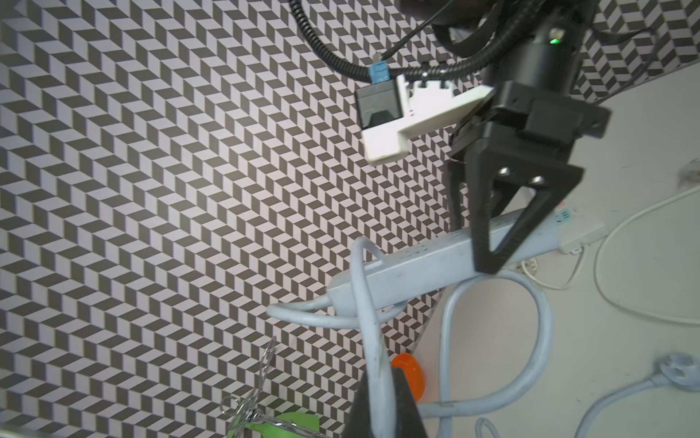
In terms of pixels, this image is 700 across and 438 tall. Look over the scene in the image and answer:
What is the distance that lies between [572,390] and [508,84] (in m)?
0.42

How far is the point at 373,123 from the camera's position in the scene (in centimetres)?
17.3

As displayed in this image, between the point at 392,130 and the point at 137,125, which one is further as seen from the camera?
the point at 137,125

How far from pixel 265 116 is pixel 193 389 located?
0.54m

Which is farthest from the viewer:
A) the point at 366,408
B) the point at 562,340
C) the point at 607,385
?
the point at 562,340

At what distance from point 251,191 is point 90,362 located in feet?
1.25

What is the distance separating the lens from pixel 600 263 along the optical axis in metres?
0.41

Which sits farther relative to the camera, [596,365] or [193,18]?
[193,18]

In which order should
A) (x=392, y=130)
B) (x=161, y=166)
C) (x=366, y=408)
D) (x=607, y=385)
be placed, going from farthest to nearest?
1. (x=161, y=166)
2. (x=607, y=385)
3. (x=392, y=130)
4. (x=366, y=408)

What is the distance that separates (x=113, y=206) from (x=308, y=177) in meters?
0.34

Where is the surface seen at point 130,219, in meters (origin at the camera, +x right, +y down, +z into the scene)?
(-0.415, -0.017, 0.432)

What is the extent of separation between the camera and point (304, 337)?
0.57m

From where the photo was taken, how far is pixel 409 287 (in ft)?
0.56

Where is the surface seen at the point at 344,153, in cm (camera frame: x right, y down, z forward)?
(-4.8, -17.1, 58.7)

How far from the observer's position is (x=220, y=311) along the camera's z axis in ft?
1.64

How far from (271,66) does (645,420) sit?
2.558 feet

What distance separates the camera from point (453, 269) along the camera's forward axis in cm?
17.0

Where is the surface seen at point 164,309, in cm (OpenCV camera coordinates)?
(-37.8, 13.9, 45.9)

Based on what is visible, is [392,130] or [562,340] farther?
[562,340]

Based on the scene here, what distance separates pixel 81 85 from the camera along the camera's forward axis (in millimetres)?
398

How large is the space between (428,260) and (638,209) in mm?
479

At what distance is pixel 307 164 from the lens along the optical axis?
0.55m

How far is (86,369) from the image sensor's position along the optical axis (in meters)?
0.42
